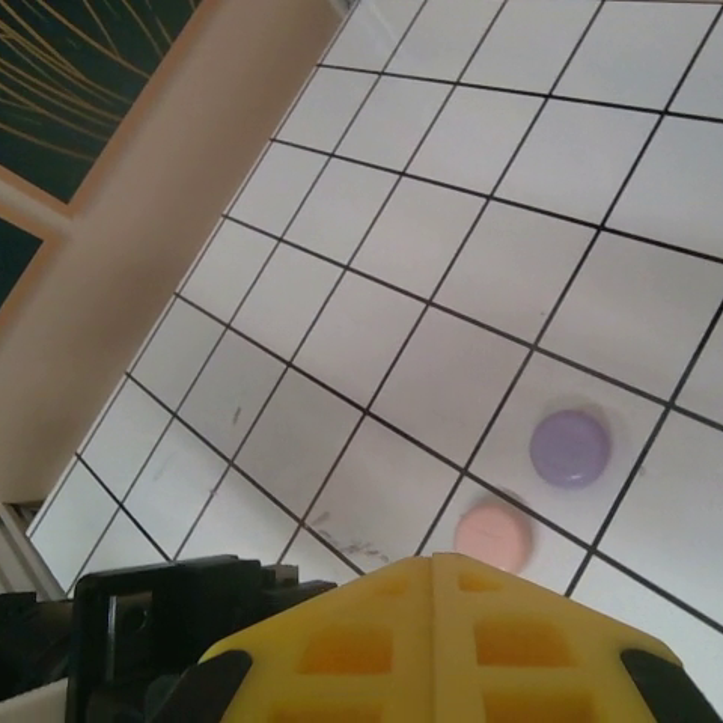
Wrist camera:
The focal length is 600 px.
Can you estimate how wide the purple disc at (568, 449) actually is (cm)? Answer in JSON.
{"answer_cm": 5.2}

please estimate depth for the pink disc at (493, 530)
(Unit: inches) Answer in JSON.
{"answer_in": 14.5}

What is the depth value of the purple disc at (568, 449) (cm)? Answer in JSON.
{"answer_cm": 36.5}

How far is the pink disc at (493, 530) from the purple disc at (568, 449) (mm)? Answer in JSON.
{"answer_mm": 69}

